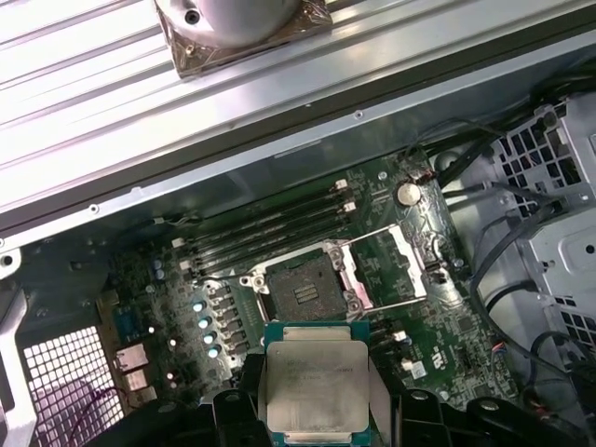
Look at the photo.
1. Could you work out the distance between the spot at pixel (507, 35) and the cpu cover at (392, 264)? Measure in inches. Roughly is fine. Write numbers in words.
eight inches
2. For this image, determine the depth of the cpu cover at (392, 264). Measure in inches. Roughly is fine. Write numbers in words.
thirteen inches
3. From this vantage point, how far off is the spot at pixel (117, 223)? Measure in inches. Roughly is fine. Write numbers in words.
ten inches
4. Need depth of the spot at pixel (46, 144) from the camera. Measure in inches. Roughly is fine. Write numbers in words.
fourteen inches
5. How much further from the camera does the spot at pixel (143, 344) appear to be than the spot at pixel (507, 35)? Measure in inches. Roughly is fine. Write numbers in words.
five inches
